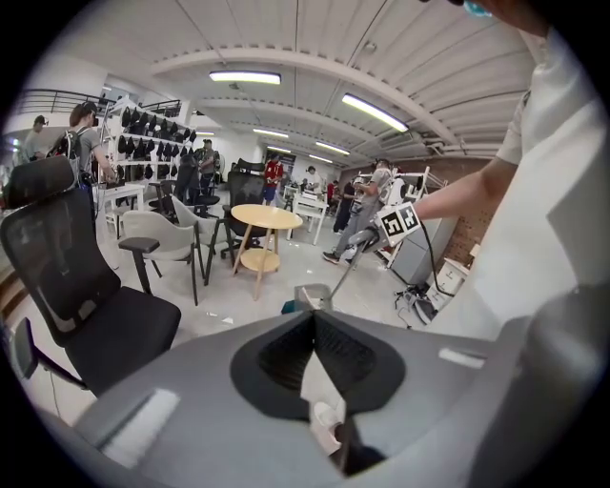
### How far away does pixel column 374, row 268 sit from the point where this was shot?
About 2.36 meters.

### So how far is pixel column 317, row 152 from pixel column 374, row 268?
About 4.50 meters.

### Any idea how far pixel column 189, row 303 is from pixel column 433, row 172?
About 4.26 meters.

